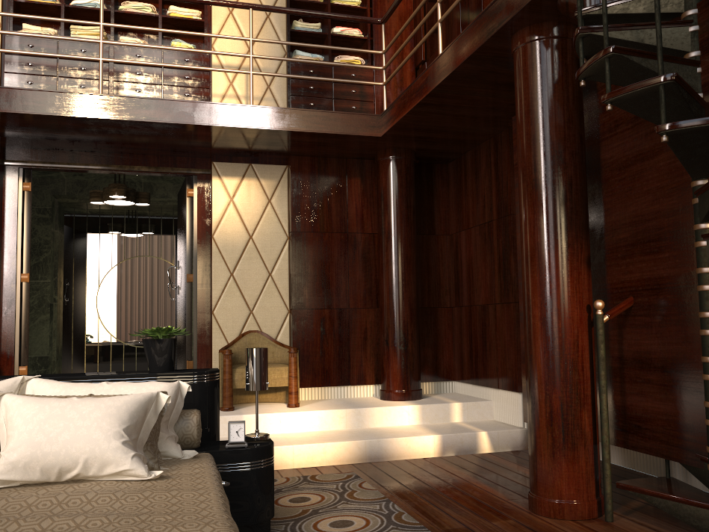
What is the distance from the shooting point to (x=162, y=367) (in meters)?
2.90

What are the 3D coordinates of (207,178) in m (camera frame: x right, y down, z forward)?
(-1.17, -0.70, 5.30)

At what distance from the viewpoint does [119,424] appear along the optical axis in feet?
6.91

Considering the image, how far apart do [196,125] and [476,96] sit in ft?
6.11

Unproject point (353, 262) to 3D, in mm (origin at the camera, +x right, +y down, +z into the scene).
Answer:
(-11, -27, 5328)

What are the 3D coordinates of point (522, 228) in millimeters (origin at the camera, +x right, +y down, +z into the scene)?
(778, -175, 3058)

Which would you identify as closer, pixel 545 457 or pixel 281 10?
pixel 545 457

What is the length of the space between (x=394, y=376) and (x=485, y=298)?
2.96ft

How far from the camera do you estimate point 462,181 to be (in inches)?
211

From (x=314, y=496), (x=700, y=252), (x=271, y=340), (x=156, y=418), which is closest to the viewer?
(x=156, y=418)

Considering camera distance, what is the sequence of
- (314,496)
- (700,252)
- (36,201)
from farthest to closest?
(36,201), (314,496), (700,252)

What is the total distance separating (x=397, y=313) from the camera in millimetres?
4999

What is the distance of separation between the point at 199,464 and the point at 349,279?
123 inches

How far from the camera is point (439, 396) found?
17.1 ft

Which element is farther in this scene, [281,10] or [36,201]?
[36,201]

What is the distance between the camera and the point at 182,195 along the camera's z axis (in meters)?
5.56

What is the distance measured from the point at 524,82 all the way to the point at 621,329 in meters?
1.21

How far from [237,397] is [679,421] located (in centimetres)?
321

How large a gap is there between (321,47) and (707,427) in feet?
11.6

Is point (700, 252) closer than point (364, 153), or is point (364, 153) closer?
point (700, 252)

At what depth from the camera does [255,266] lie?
5.21 metres

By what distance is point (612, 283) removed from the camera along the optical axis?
3021 mm

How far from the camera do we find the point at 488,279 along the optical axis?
16.0 feet
